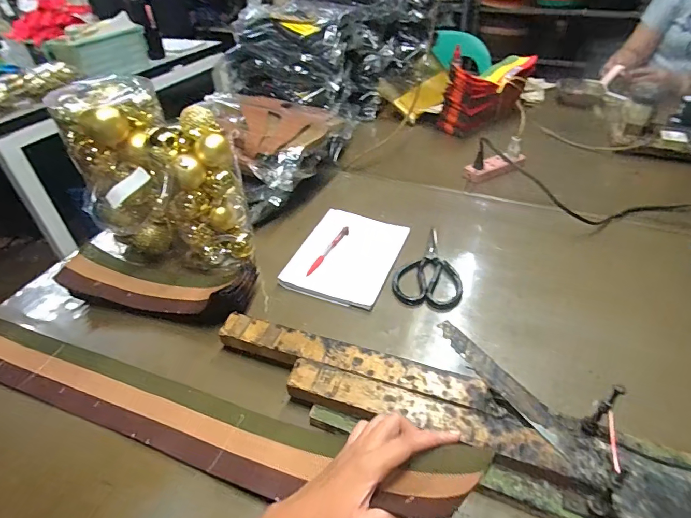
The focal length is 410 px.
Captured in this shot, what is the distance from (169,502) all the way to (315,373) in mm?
192

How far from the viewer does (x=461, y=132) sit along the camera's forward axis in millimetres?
1048

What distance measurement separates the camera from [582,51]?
7.142 feet

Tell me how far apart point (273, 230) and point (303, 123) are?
216mm

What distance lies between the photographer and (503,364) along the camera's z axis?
51.6cm

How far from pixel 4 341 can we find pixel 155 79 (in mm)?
1325

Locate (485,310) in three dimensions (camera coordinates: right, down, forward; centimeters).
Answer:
(19.9, 7.3, 58.7)

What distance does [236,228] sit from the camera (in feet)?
2.20

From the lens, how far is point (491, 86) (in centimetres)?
103.0

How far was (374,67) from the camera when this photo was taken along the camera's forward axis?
3.478ft

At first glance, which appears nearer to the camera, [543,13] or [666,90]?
[666,90]

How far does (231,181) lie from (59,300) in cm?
33.5

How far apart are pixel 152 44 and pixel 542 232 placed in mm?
1529

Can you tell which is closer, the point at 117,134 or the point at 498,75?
the point at 117,134

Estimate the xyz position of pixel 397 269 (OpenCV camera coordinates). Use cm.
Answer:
(8.2, 1.6, 65.1)

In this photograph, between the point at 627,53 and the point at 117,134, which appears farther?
the point at 627,53

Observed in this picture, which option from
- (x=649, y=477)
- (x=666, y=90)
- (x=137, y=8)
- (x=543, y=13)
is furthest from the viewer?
(x=543, y=13)

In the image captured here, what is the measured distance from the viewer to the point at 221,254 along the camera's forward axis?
66.9 centimetres

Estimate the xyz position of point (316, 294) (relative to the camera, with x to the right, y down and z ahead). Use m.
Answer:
(-0.043, 0.054, 0.626)

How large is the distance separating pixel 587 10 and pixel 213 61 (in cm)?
186.2

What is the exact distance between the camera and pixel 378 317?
58.6 centimetres

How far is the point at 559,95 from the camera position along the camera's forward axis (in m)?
1.26

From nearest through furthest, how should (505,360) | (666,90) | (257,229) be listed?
1. (505,360)
2. (257,229)
3. (666,90)
